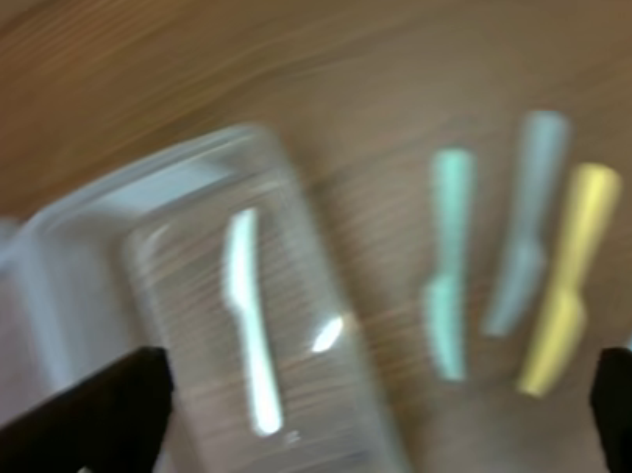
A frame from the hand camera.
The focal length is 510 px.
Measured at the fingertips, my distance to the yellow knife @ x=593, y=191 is 32.9 cm.
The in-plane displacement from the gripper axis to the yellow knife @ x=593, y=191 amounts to 16.3 cm to the right and 8.6 cm down.
